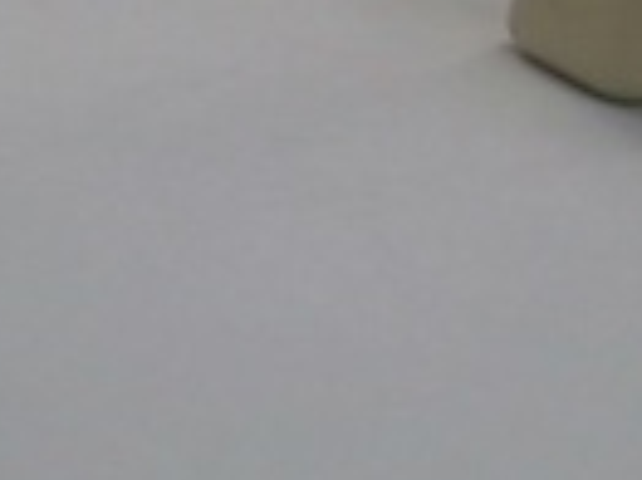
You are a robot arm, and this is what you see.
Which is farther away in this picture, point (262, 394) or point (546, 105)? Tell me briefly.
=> Given point (262, 394) and point (546, 105), the farther one from the lens is point (546, 105).
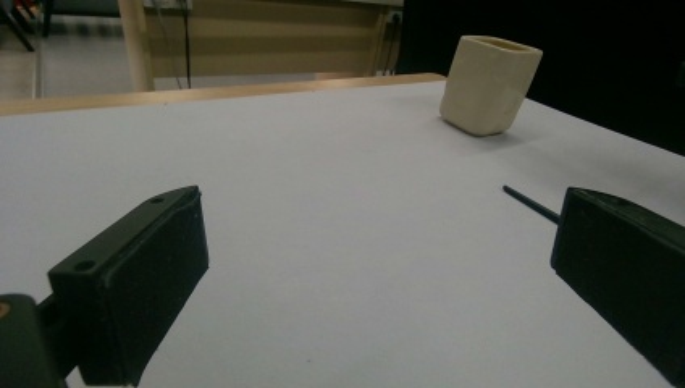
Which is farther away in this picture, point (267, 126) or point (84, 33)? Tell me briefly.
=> Given point (267, 126) and point (84, 33), the farther one from the lens is point (84, 33).
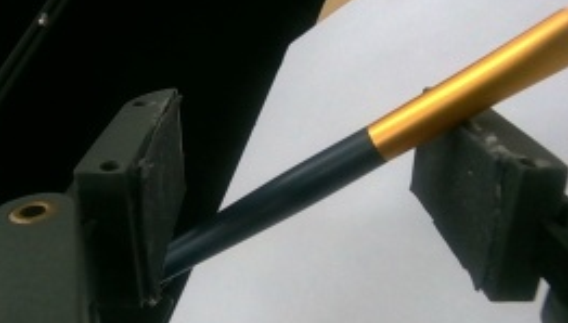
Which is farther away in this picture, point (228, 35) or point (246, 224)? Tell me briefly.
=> Given point (228, 35) and point (246, 224), the farther one from the lens is point (228, 35).
